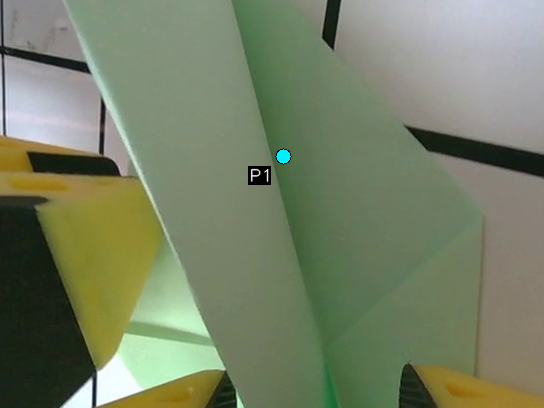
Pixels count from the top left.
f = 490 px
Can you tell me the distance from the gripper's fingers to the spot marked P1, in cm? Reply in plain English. Measured from the fingertips, the spot marked P1 is 5.6 centimetres away.
